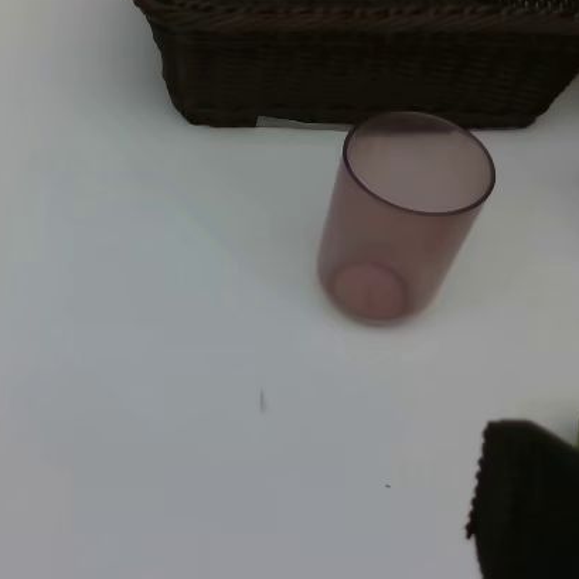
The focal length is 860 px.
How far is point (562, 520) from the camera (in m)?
0.098
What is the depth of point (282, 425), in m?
0.406
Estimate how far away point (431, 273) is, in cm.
41.4
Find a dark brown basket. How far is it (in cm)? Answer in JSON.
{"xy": [331, 12], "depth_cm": 45.7}
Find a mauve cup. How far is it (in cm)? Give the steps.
Position in the image: (414, 183)
Opposite edges: (340, 308), (443, 121)
Apparent span = sqrt((443 - 340)**2 + (308 - 121)**2) = 213 px
True span ~ 10.5 cm
Depth = focal length * true span / apparent span = 860 * 10.5 / 213 = 42.4 cm
